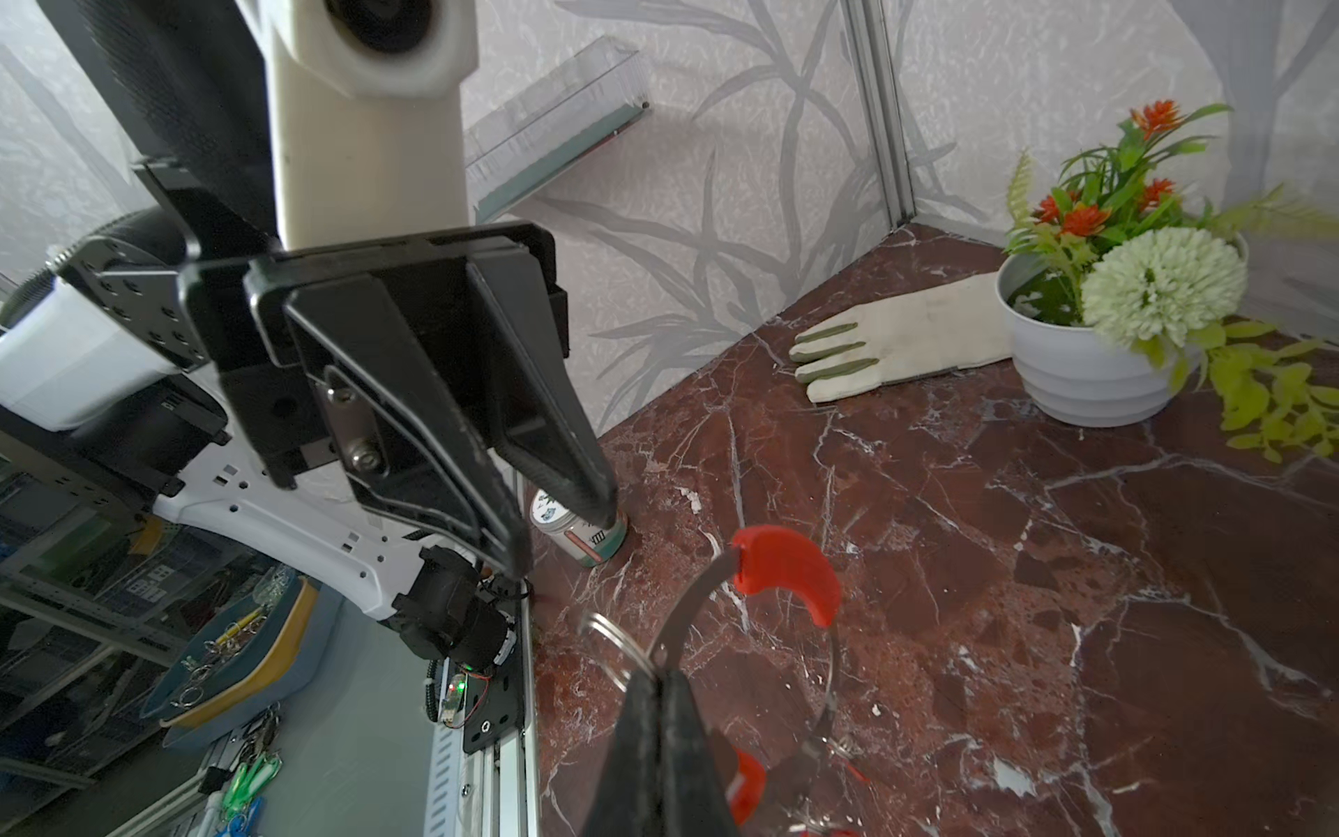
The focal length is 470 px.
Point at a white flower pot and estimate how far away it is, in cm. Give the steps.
Pixel: (1095, 385)
Opposite edges: (999, 299), (1139, 420)
Size in the image = sqrt((1139 - 999)**2 + (420 - 299)**2) = 185 px
True size ~ 13.9 cm
Distance from the camera = focal length * true size / size in the image = 470 * 13.9 / 185 = 35.3 cm
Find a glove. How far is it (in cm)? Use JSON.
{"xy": [913, 335], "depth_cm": 53.6}
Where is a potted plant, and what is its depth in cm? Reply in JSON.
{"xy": [1123, 274], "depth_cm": 27.4}
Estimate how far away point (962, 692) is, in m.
0.320
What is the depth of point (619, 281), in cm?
71.3
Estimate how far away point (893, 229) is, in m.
0.758
